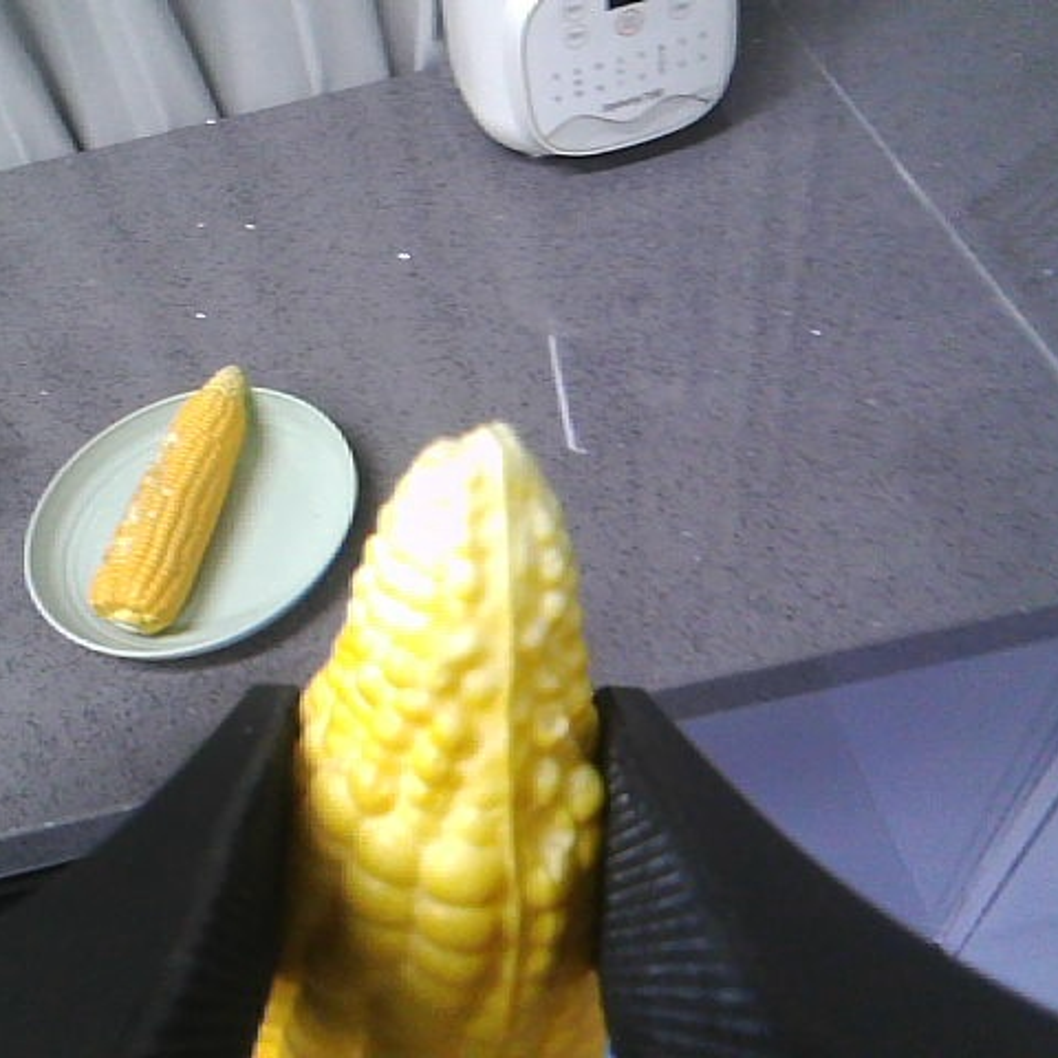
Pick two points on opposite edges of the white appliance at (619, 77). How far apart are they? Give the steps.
True span ≈ 19.9 cm
Endpoints: (455, 77), (728, 77)
Span in the image = 728 − 455 = 273 px
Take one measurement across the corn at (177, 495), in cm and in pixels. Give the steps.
True span ≈ 4.6 cm
Endpoints: (142, 479), (218, 514)
Span in the image = √((218 − 142)² + (514 − 479)²) = 84 px
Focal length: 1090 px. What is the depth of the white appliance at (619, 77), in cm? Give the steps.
Depth = focal length × true span / span in the image = 1090 × 19.9 / 273 = 79.5 cm
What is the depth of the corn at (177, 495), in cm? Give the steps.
Depth = focal length × true span / span in the image = 1090 × 4.6 / 84 = 59.7 cm
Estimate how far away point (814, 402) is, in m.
0.629
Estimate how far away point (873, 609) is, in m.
0.539
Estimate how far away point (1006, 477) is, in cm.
57.4
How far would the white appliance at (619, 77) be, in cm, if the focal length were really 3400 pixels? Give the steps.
Depth = focal length × true span / span in the image = 3400 × 19.9 / 273 = 247.8 cm
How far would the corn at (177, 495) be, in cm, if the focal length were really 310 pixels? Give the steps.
Depth = focal length × true span / span in the image = 310 × 4.6 / 84 = 17.0 cm
